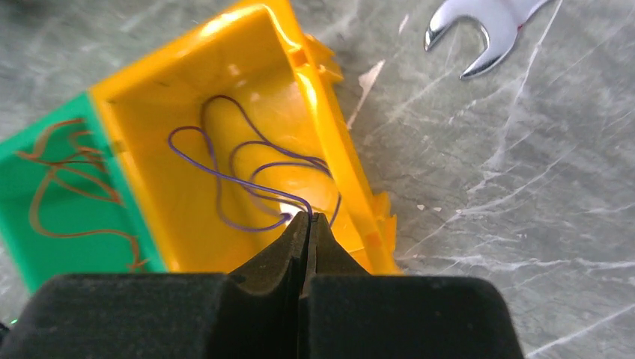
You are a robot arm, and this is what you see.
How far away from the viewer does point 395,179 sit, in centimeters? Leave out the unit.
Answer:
22.0
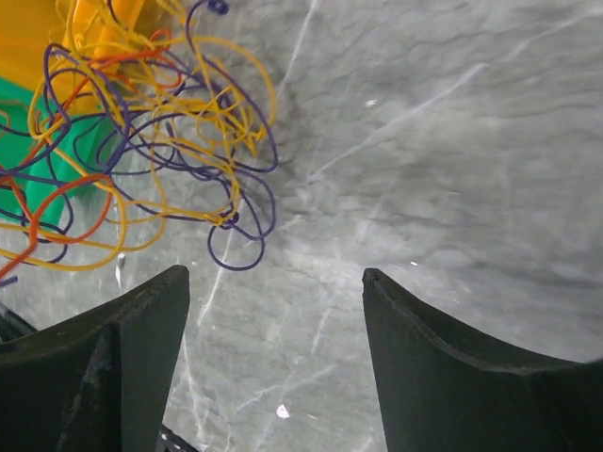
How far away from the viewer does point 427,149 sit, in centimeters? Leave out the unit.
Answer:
17.1
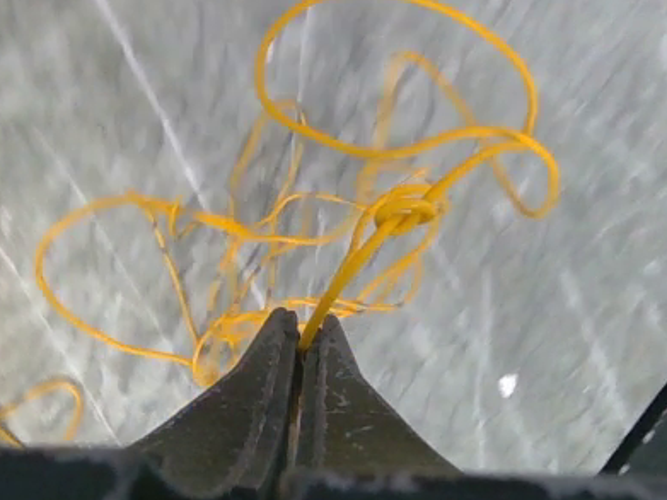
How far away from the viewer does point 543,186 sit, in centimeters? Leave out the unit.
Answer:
32.9
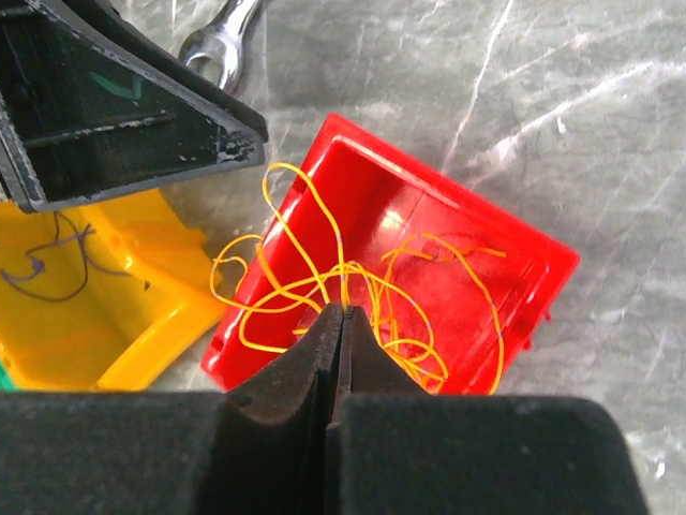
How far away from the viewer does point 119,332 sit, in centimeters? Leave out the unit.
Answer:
35.1
